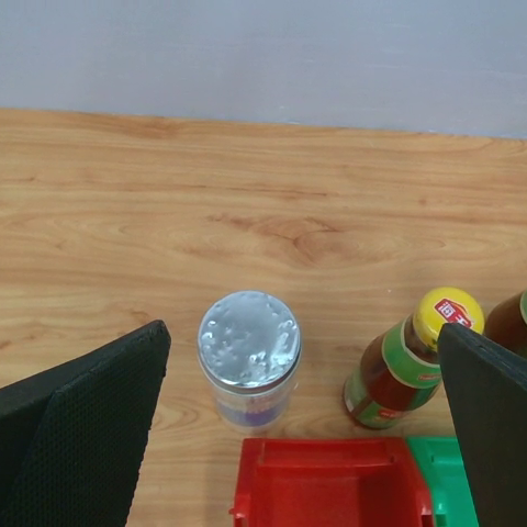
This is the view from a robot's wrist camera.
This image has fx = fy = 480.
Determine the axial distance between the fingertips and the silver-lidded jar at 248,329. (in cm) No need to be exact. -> 6 centimetres
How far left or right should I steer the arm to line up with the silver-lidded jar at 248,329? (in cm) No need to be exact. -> left 3 centimetres
